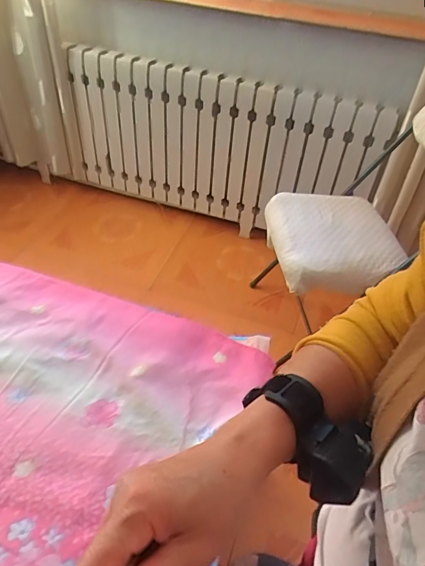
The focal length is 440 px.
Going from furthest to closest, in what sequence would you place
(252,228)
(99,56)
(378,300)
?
(252,228)
(99,56)
(378,300)

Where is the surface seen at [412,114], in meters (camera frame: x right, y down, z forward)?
(0.631, -0.532, 1.382)

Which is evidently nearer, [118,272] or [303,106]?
[303,106]

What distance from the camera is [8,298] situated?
1.012m

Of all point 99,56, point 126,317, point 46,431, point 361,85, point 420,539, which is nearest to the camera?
point 420,539

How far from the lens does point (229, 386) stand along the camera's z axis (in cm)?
88.7

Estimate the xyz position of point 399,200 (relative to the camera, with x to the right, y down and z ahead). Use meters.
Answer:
(0.663, -0.290, 1.546)

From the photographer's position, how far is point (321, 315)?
163.5 cm

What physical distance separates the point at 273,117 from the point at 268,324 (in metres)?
0.762

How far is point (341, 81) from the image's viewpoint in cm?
150.5

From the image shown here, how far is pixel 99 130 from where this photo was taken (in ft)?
6.159

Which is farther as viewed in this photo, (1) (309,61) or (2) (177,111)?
(2) (177,111)

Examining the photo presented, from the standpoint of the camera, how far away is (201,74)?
5.187 feet

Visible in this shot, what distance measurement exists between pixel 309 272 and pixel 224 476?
986 millimetres

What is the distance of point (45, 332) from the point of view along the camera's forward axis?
0.939 meters

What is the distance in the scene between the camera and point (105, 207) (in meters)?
2.017

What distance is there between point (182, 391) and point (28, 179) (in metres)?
1.798

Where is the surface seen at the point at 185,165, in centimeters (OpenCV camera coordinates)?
(-11.0, -48.0, 177.9)

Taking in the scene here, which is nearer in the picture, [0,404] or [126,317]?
[0,404]

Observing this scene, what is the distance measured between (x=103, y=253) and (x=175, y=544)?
166.6cm

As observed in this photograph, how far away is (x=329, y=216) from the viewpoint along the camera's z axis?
134.2 cm

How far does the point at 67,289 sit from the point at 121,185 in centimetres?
116.0

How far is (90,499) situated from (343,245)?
912 mm
